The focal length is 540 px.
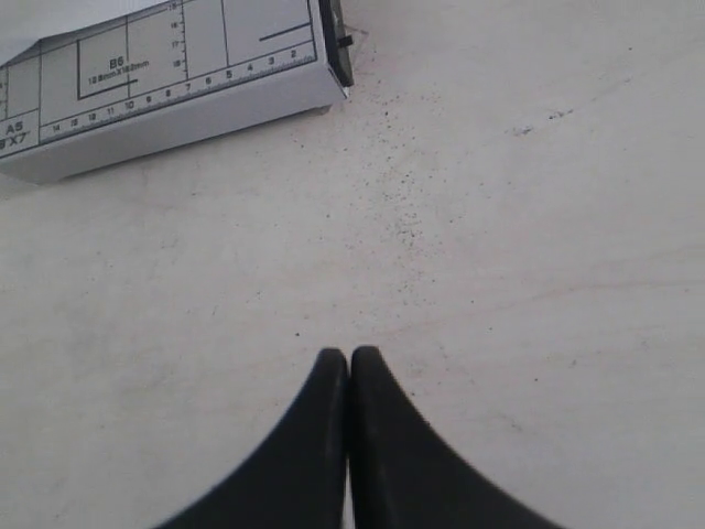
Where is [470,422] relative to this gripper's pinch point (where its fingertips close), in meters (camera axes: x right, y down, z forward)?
(0.047, 0.038, 0.089)

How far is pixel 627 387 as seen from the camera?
197 millimetres

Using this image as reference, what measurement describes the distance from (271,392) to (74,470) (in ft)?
0.343

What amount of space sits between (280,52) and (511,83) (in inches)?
3.91

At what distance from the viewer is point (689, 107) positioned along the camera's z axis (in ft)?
0.694

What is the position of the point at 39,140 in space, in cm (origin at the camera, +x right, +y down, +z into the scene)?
(-14.5, -4.7, 25.6)

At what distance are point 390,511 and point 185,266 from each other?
219 mm

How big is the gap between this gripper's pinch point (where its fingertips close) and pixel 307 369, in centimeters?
11.7

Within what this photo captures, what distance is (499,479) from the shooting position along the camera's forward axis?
202 millimetres

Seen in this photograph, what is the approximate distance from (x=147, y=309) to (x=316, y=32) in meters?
0.151

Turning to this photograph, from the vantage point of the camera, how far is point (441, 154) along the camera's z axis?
0.777 feet

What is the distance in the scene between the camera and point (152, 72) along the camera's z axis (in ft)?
0.804

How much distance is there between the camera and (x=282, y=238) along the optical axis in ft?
0.822

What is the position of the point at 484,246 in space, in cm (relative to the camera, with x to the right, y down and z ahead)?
(5.5, 0.2, 22.3)

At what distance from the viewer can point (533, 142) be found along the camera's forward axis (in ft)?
0.743

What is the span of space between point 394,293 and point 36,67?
20.5 cm

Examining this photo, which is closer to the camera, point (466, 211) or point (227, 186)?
point (466, 211)

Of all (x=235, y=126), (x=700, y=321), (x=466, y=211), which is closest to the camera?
(x=700, y=321)

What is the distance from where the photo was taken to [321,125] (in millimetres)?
257

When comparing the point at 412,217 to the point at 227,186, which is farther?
the point at 227,186

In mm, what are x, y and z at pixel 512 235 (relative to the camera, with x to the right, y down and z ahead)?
(66, -3, 220)

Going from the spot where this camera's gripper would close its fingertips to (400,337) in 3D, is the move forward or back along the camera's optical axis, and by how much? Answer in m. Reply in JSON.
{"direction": "forward", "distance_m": 0.104}

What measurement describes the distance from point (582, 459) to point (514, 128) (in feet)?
0.429

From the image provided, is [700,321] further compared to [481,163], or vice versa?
[481,163]

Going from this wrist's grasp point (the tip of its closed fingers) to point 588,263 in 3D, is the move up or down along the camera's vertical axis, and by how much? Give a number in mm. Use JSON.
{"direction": "up", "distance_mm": 23}

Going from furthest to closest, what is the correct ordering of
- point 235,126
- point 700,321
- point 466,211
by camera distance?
point 235,126 → point 466,211 → point 700,321

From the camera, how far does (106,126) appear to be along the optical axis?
24.7 cm
